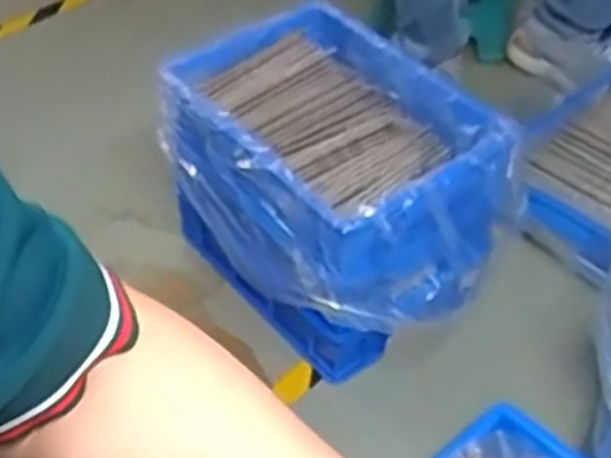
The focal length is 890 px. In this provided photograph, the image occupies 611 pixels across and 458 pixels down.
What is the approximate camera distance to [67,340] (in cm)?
30.6

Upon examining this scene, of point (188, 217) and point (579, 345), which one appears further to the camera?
point (579, 345)

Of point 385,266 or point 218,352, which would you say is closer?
point 218,352

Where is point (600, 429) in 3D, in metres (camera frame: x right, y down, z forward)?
(0.333, 0.228, 1.006)

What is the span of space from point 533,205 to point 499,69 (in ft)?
1.395

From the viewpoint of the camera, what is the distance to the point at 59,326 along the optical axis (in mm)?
304

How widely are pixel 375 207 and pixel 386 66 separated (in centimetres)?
29.4

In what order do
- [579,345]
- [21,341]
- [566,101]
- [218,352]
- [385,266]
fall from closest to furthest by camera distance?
[21,341], [218,352], [385,266], [579,345], [566,101]

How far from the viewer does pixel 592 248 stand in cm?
127.0

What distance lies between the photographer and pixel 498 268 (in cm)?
138.7

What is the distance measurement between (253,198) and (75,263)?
0.802 metres

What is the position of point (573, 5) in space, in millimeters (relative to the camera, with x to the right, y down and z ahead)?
(441, -368, 1499)

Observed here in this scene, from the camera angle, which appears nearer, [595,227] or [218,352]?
[218,352]

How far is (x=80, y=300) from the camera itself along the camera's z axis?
1.014 feet

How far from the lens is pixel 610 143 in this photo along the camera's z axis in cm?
139.3

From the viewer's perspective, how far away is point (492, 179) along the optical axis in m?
1.095

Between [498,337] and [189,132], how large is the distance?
0.599m

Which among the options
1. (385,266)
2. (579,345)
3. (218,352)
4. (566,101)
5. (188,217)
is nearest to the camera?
(218,352)

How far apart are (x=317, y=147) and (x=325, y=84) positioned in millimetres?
142

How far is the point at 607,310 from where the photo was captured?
1.287 metres

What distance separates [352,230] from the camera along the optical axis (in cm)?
101.1

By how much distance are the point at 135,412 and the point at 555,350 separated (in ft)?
3.734

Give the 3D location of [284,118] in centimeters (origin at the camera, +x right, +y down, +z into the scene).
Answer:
(-3.0, -15.1, 123.2)
